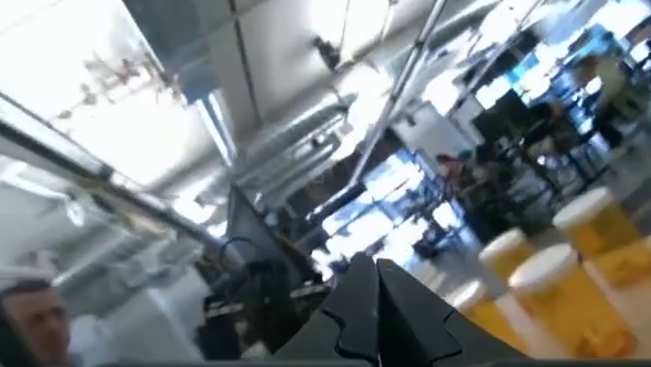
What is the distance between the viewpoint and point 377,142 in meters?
4.967

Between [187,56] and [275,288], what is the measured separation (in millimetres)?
2615

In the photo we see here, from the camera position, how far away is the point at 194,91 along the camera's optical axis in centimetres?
323.3

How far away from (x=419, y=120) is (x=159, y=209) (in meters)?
3.025

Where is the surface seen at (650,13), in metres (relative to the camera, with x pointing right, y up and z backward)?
(2.958, 1.547, -3.694)

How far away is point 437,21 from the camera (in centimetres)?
446.4

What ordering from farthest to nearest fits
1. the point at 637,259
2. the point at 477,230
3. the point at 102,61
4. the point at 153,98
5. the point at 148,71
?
the point at 477,230 > the point at 153,98 > the point at 148,71 > the point at 102,61 > the point at 637,259

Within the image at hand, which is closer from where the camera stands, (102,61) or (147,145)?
(102,61)

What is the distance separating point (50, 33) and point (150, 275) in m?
2.310

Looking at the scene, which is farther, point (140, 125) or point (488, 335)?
point (140, 125)

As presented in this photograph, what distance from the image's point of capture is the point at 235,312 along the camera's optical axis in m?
0.597

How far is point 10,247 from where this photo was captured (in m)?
3.234

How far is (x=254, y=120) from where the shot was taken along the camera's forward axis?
4.611 meters

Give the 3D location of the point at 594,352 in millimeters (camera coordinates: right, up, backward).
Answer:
(160, -100, -233)

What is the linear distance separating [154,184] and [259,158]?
3.784ft

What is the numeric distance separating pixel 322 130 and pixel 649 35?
3.309m

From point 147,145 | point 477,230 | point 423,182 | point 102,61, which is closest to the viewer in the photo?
point 102,61

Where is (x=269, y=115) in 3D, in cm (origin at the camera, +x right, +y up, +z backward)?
(-62.2, 75.6, -468.0)

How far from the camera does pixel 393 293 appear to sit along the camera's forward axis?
0.082 metres

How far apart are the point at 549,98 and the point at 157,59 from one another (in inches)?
147.15

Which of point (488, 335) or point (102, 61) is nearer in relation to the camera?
point (488, 335)

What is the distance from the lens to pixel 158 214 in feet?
13.613

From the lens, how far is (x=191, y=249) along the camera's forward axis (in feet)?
14.230
